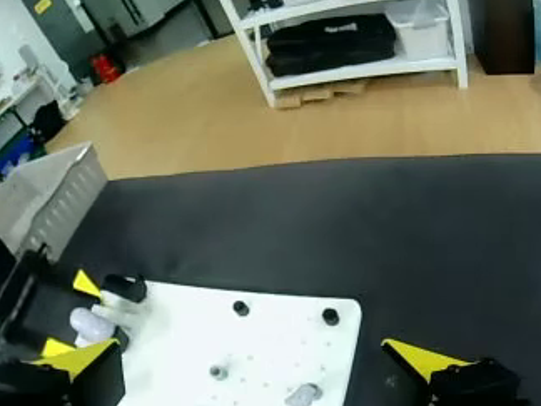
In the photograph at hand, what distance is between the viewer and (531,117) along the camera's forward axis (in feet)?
4.297

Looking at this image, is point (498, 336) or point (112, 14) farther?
point (112, 14)

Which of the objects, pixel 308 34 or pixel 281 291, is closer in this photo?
pixel 281 291

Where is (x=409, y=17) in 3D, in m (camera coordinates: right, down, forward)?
(0.728, -0.981, 1.571)

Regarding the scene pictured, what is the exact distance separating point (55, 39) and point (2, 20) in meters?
0.914

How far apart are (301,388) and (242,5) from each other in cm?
365.6

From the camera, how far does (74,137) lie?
3.360 m

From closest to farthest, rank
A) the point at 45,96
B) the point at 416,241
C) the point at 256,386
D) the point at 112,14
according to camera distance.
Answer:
the point at 256,386, the point at 416,241, the point at 112,14, the point at 45,96

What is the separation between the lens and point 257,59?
6.417 ft

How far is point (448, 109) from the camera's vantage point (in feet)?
5.108

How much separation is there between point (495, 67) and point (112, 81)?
4.514m

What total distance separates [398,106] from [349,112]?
262mm

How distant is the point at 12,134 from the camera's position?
348.3cm

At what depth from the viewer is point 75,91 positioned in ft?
14.670

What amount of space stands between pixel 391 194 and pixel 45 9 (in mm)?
5272

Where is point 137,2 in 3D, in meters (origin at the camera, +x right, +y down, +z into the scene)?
(-1.576, -2.446, 3.563)

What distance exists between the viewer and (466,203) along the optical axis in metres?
0.298

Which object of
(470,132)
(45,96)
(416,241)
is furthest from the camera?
(45,96)

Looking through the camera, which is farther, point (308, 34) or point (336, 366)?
point (308, 34)

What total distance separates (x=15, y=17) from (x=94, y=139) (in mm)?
2719

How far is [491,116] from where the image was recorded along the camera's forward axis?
1412 mm

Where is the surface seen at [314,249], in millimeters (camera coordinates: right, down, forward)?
(41, 44, 329)

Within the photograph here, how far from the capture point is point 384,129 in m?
1.616
